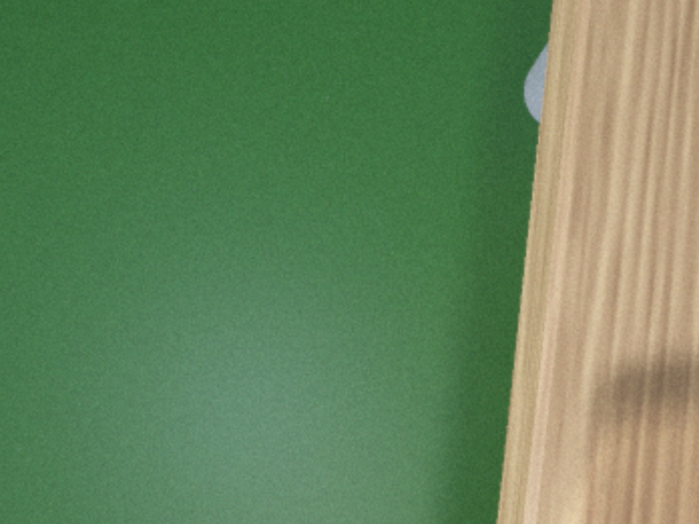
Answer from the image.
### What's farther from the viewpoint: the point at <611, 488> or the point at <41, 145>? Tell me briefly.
The farther one is the point at <41, 145>.

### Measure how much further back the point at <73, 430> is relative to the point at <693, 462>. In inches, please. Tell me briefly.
The gap is 26.9 inches.

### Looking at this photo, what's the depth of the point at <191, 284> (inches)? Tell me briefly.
The camera is 32.7 inches from the point at <191, 284>.

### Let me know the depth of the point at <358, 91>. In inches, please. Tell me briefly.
About 33.2 inches.

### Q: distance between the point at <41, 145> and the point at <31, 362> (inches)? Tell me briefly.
8.8 inches

